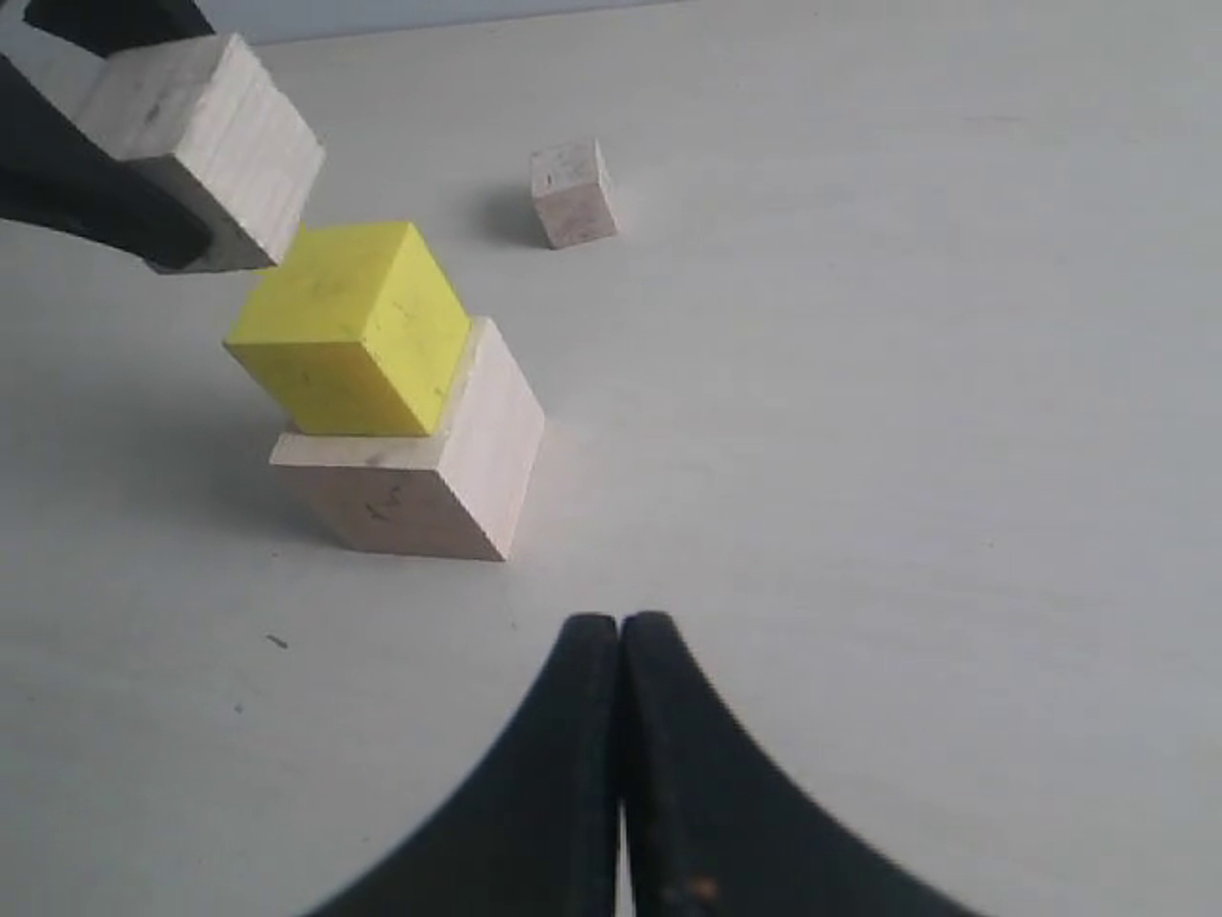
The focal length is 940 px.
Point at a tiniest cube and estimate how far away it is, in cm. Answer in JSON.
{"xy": [573, 193], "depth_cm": 51.8}
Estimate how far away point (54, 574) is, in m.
0.508
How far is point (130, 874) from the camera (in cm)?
39.7
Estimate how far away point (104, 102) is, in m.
0.246
